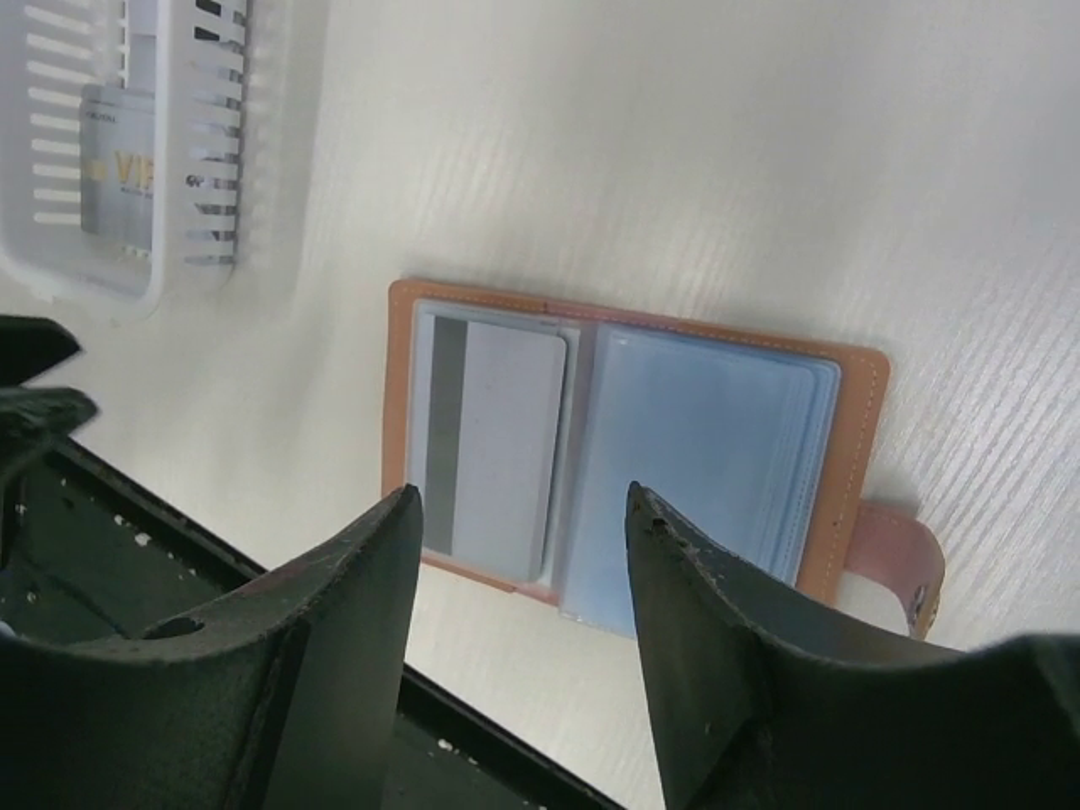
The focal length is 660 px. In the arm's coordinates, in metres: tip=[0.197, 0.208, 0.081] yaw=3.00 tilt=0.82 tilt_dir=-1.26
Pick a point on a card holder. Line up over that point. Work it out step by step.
Card holder: pixel (837, 395)
Spot straight below the gripper: (613, 446)
Error right in the image ≈ 0.064 m
Error up in the image ≈ 0.019 m
Image right, in the arm's axes = (cos(yaw), sin(yaw)) = (cos(3.00), sin(3.00)) = (-0.990, 0.141)
Image up, in the arm's axes = (-sin(yaw), cos(yaw)) = (-0.141, -0.990)
Move = error right · image right + error up · image up = 0.064 · (-0.990, 0.141) + 0.019 · (-0.141, -0.990) = (-0.066, -0.010) m
Target = tip + move = (0.197, 0.208) + (-0.066, -0.010) = (0.131, 0.198) m
Distance to move = √((-0.066)² + (-0.010)²) = 0.067 m
Already lined up (within 0.02 m)? 0.067 ≥ 0.02, so no
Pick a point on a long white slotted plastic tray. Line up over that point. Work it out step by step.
Long white slotted plastic tray: pixel (61, 46)
Spot straight below the gripper: (613, 446)
Error right in the image ≈ -0.220 m
Error up in the image ≈ 0.142 m
Image right, in the arm's axes = (cos(yaw), sin(yaw)) = (cos(3.00), sin(3.00)) = (-0.990, 0.141)
Image up, in the arm's axes = (-sin(yaw), cos(yaw)) = (-0.141, -0.990)
Move = error right · image right + error up · image up = -0.220 · (-0.990, 0.141) + 0.142 · (-0.141, -0.990) = (0.198, -0.172) m
Target = tip + move = (0.197, 0.208) + (0.198, -0.172) = (0.395, 0.036) m
Distance to move = √(0.198² + (-0.172)²) = 0.262 m
Already lined up (within 0.02 m)? 0.262 ≥ 0.02, so no
